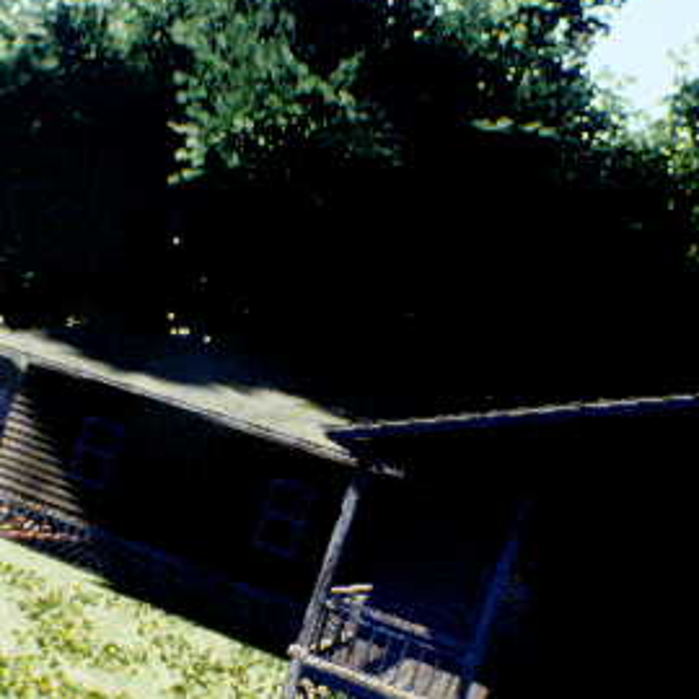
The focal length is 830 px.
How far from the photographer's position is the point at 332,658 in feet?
42.6

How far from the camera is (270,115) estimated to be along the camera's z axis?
19483mm

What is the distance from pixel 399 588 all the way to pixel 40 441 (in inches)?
375

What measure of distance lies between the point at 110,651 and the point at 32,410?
30.4ft

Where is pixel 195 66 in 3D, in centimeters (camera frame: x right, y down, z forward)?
(-481, -832, 2687)

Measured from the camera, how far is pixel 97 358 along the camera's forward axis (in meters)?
19.9

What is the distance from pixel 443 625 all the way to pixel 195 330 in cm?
1175

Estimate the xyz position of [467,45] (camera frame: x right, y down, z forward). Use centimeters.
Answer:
(322, -838, 2604)

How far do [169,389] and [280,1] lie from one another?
1397 cm

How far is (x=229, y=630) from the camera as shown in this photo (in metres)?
17.5

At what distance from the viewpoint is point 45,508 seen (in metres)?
19.2

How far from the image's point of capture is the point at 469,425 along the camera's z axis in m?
12.1

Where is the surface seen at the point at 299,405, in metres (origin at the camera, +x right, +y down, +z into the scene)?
(-1.26, 1.43, 19.83)

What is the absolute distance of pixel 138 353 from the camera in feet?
70.5

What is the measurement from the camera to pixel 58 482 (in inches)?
764

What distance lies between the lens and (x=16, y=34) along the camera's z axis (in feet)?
76.4
